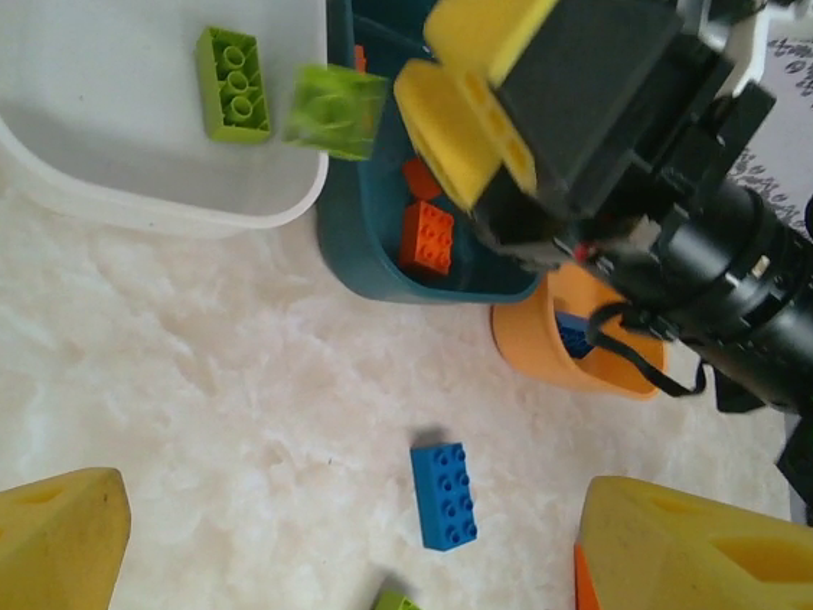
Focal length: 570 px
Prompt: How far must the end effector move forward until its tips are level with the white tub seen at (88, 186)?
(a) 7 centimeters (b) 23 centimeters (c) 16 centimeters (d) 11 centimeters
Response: (c) 16 centimeters

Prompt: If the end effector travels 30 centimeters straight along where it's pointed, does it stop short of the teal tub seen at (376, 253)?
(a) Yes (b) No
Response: (b) No

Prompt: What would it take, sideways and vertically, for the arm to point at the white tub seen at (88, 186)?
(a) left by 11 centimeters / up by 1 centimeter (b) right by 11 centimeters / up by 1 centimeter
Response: (a) left by 11 centimeters / up by 1 centimeter

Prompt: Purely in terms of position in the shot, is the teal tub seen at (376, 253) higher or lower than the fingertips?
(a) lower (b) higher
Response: (b) higher

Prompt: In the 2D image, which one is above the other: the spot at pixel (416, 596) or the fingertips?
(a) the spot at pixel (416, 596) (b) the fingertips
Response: (b) the fingertips

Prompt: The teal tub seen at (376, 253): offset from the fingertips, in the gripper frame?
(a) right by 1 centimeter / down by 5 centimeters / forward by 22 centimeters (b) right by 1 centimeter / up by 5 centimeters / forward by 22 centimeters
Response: (a) right by 1 centimeter / down by 5 centimeters / forward by 22 centimeters

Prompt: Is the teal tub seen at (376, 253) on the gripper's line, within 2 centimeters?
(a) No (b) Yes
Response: (a) No

